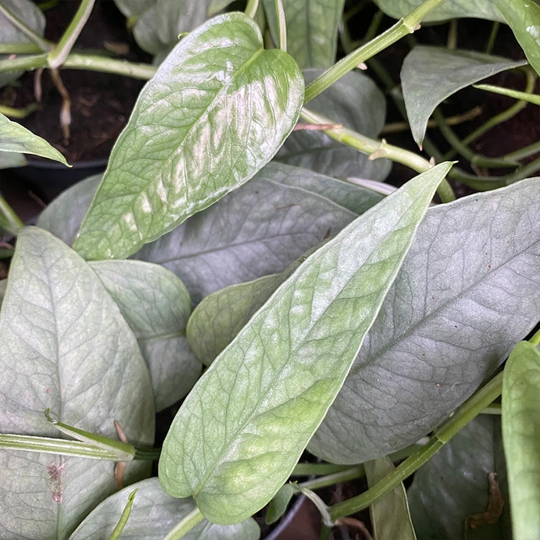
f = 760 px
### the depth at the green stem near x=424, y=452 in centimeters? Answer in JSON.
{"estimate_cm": 20.8}

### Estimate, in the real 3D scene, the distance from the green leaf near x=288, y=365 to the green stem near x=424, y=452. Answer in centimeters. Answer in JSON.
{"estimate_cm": 5.8}

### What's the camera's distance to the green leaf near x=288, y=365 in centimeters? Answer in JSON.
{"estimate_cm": 17.5}

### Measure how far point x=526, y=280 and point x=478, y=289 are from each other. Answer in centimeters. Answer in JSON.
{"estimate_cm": 1.2}

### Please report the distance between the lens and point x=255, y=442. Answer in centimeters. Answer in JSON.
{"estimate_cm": 18.0}

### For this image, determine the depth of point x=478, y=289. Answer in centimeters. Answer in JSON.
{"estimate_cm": 19.8}

